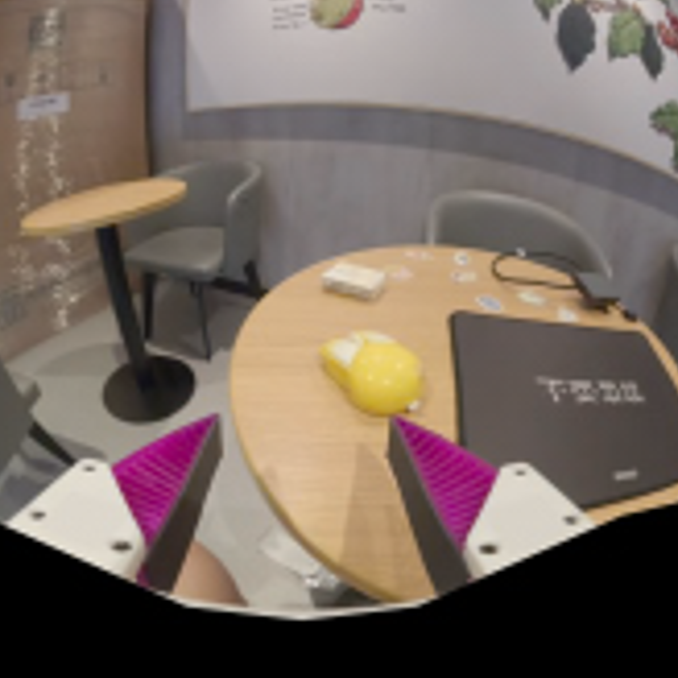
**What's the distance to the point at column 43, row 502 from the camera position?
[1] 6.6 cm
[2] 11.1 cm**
1

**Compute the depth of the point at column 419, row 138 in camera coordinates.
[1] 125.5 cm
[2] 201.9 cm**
1

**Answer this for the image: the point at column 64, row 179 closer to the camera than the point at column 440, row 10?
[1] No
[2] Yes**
1

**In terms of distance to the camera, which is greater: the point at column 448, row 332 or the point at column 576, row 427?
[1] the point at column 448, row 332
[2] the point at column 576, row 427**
1

